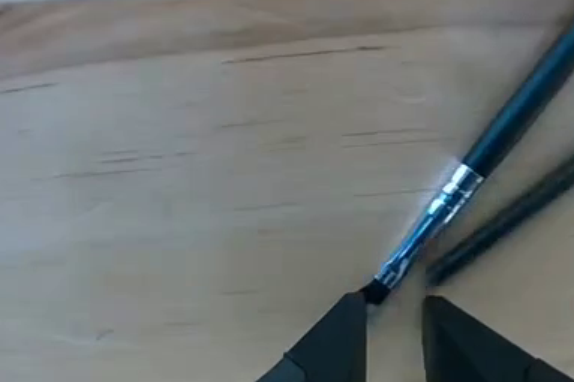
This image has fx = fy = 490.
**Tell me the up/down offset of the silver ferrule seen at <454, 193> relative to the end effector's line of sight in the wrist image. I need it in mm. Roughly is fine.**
up by 30 mm

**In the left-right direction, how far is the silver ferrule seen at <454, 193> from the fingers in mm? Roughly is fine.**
right by 9 mm

